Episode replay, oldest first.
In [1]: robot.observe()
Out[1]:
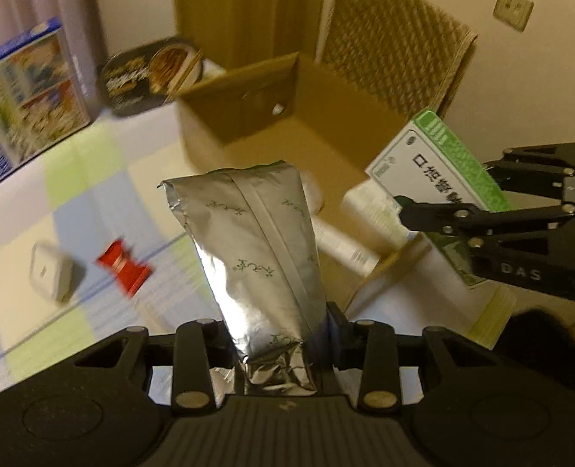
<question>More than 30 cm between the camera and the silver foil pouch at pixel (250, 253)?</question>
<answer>no</answer>
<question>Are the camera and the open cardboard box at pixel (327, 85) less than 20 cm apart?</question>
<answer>no</answer>
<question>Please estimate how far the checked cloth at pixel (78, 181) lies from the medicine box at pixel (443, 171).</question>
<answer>approximately 51.8 cm</answer>
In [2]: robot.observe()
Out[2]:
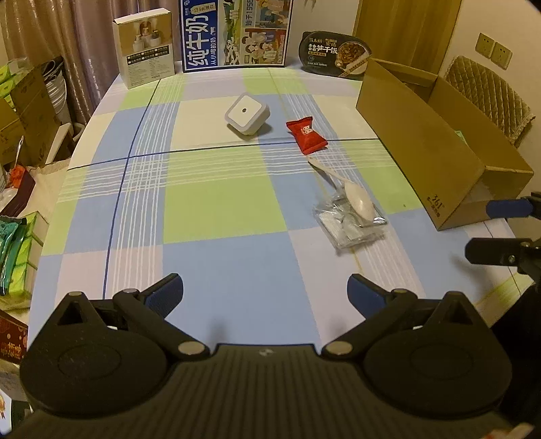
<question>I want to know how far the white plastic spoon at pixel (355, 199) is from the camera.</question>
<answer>approximately 28.3 cm</answer>
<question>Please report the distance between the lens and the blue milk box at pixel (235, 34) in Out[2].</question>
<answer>approximately 51.2 cm</answer>
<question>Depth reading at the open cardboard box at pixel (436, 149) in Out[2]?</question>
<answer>approximately 29.1 cm</answer>
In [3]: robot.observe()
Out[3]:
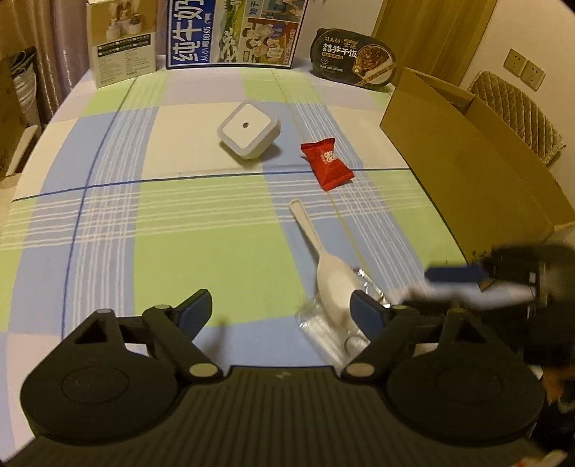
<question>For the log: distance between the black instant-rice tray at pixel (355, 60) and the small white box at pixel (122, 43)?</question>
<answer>approximately 49.4 cm</answer>
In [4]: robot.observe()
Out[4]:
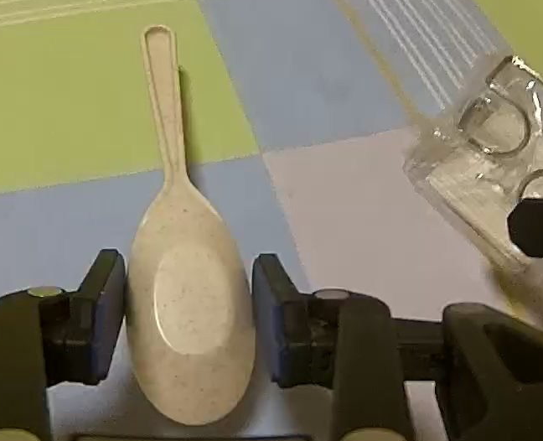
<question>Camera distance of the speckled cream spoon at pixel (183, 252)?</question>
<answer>approximately 15.4 cm</answer>
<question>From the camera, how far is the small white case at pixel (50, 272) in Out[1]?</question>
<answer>approximately 31.0 cm</answer>
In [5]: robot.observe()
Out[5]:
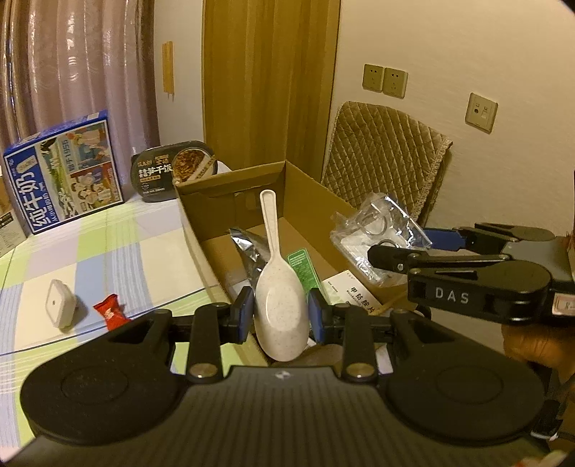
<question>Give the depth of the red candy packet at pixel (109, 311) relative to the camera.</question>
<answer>approximately 31.9 cm</answer>
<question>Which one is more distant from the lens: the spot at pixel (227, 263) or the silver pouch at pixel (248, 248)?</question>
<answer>the spot at pixel (227, 263)</answer>
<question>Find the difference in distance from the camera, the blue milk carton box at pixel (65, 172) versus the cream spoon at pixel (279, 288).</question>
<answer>approximately 29.7 cm</answer>
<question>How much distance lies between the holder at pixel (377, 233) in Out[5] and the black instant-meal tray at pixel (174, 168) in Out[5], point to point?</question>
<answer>approximately 51.1 cm</answer>
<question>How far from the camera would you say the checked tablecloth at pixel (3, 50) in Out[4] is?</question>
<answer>approximately 25.1 cm</answer>
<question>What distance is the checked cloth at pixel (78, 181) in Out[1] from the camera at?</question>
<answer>approximately 44.4 cm</answer>
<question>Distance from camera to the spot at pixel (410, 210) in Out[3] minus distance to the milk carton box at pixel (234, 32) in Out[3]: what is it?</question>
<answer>approximately -10.4 cm</answer>
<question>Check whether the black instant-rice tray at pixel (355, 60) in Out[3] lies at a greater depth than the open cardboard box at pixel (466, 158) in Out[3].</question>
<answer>yes</answer>
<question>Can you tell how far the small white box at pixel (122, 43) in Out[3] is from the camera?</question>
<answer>approximately 34.1 cm</answer>
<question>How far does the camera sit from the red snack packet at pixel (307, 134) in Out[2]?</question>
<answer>approximately 39.2 cm</answer>
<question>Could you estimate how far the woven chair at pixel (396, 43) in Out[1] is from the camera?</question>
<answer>approximately 69.9 cm</answer>
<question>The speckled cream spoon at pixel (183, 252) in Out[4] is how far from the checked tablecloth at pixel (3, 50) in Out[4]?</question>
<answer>approximately 15.9 cm</answer>
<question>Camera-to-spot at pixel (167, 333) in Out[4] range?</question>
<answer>approximately 14.4 cm</answer>
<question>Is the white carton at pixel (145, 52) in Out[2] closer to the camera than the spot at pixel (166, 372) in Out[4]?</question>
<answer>no</answer>
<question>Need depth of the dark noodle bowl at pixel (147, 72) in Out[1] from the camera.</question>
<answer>approximately 50.1 cm</answer>
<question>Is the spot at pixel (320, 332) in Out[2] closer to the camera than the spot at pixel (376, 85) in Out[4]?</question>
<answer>yes</answer>
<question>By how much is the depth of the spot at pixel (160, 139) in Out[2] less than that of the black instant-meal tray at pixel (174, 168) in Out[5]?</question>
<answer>19.1 cm</answer>
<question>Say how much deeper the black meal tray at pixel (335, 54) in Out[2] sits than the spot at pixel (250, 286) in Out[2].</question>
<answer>approximately 31.8 cm</answer>
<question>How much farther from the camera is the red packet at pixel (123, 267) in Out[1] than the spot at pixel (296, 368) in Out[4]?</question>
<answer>23.9 cm</answer>
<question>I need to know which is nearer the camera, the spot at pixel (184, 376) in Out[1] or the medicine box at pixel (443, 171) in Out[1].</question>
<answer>the spot at pixel (184, 376) in Out[1]</answer>
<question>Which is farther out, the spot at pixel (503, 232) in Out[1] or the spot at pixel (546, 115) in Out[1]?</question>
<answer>the spot at pixel (546, 115) in Out[1]</answer>
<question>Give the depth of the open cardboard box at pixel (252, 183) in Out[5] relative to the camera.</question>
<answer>approximately 47.6 cm</answer>
